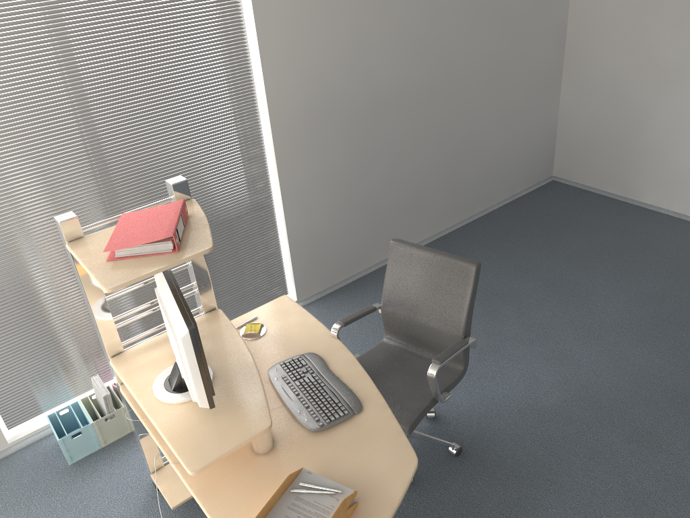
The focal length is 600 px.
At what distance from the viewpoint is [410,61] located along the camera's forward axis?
14.0 ft

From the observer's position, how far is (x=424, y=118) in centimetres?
455

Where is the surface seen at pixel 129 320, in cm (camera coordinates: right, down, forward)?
(-96, 27, 267)

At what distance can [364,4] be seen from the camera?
3.84 metres

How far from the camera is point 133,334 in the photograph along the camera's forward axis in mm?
3726

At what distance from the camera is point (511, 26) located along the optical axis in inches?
189

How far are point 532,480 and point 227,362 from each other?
5.32 ft

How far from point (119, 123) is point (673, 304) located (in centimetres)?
370

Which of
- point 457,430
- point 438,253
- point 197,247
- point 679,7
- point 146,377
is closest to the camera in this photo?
point 197,247

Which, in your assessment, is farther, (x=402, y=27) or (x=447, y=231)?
(x=447, y=231)

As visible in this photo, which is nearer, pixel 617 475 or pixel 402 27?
pixel 617 475

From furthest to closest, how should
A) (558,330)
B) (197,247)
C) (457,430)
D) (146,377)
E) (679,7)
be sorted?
1. (679,7)
2. (558,330)
3. (457,430)
4. (146,377)
5. (197,247)

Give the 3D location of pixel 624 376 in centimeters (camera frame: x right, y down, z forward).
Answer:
(165, 69, 352)

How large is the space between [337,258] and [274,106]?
1292mm

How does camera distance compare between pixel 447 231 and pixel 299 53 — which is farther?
pixel 447 231

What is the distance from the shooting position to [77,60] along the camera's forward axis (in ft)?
9.79

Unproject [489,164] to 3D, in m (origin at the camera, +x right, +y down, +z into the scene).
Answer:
(1.27, -0.83, 5.26)

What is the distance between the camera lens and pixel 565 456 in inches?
120

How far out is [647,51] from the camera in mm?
4790

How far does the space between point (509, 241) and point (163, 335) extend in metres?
3.16

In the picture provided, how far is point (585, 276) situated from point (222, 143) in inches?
110

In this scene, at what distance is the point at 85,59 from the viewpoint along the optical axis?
3.00 metres

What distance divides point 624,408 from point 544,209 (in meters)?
2.48
